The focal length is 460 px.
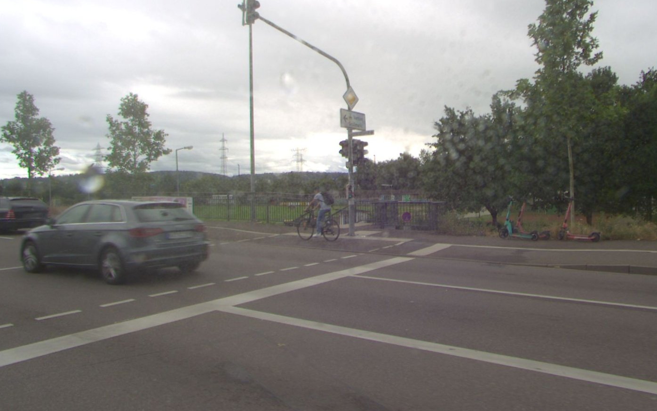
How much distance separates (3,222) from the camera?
18836 millimetres

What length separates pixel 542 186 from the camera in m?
37.2

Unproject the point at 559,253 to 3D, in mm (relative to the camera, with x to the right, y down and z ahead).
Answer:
(5687, 1126, 10908)

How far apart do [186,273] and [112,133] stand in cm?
2063

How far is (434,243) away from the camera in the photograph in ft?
43.5

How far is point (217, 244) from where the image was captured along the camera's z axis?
8.69 m

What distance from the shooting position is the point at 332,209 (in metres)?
14.5

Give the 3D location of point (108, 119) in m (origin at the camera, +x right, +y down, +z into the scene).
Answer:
(-12.14, -4.59, 26.76)

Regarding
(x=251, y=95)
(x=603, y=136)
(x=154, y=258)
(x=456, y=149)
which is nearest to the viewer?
(x=154, y=258)

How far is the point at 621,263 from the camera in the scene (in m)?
8.91

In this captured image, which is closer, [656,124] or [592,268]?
[592,268]

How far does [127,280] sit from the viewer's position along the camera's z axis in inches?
320

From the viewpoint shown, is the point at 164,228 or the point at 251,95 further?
the point at 251,95

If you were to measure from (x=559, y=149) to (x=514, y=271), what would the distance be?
101 feet

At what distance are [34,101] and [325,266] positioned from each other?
1279 inches

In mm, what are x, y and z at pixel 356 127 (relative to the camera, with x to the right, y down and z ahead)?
(995, -2589, 15935)

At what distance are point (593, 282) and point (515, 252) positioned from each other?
3.66m

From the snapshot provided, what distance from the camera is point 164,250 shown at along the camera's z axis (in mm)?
7879

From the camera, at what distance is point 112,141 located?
2832 centimetres

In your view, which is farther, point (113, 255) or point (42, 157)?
point (42, 157)

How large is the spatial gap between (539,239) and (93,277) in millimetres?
11170

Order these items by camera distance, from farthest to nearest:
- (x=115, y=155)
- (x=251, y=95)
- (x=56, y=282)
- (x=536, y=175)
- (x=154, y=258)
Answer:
(x=536, y=175) > (x=115, y=155) > (x=251, y=95) > (x=56, y=282) > (x=154, y=258)

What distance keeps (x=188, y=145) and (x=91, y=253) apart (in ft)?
84.0
